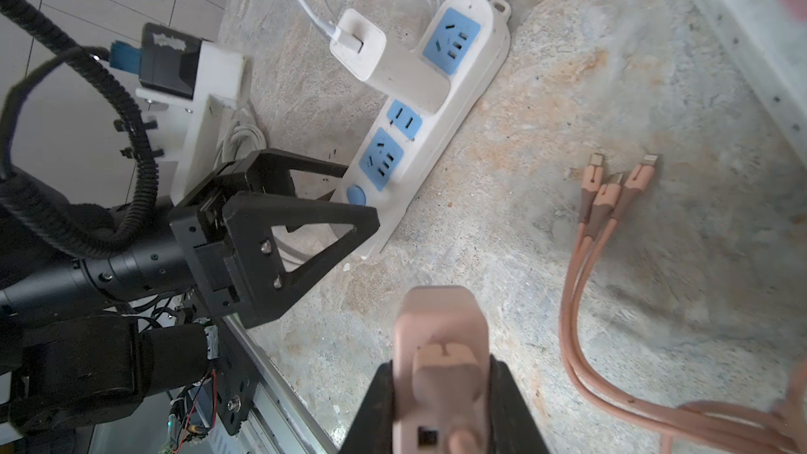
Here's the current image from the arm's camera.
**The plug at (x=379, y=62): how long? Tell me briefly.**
The object referred to as the plug at (x=379, y=62) is roughly 7.3 centimeters long.

